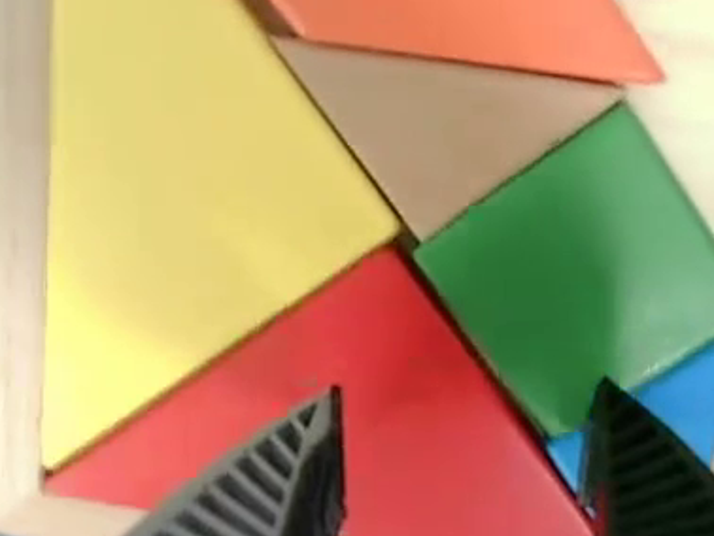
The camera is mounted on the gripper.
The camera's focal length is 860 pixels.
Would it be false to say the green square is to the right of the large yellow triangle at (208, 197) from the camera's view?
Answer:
No
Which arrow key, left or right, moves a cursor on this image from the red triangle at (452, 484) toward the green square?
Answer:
Right
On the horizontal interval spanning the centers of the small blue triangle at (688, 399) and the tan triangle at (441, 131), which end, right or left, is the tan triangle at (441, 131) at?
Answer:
Left
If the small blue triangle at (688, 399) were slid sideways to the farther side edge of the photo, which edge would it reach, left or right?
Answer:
Left
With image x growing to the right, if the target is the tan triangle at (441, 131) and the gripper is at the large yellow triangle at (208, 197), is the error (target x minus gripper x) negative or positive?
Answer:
Positive
